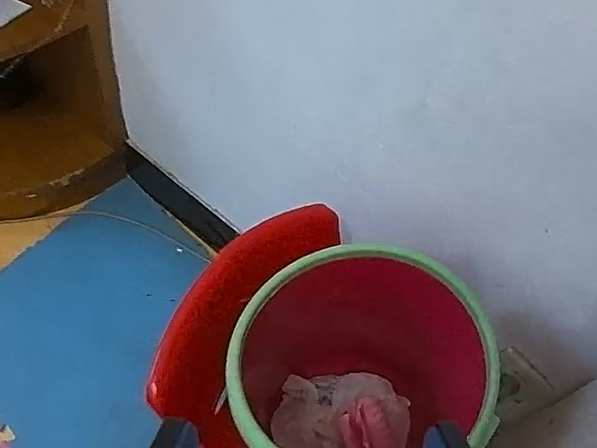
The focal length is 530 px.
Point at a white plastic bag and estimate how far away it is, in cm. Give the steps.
Location: (345, 428)
Edge pixels: (281, 403), (405, 443)
Span in pixels = √((405 − 281)² + (443 − 403)²) = 130 px
True span ≈ 16.4 cm
Distance from the camera = focal length × true span / span in pixels = 530 × 16.4 / 130 = 66.9 cm
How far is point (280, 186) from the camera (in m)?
0.739
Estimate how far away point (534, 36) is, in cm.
35.0
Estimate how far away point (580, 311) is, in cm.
50.9
